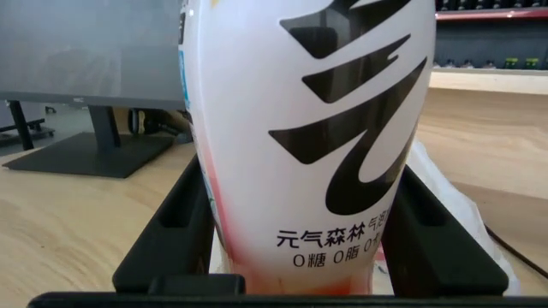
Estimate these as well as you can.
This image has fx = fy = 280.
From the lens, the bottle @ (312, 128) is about 6.0 cm away.
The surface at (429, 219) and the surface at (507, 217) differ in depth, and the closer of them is the surface at (429, 219).
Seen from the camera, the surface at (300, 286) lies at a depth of 8.3 cm.
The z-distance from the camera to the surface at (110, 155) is 50.8 cm.
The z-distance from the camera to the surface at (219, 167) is 7.0 cm.
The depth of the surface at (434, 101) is 41.3 cm.
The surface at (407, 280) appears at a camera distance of 8.0 cm.
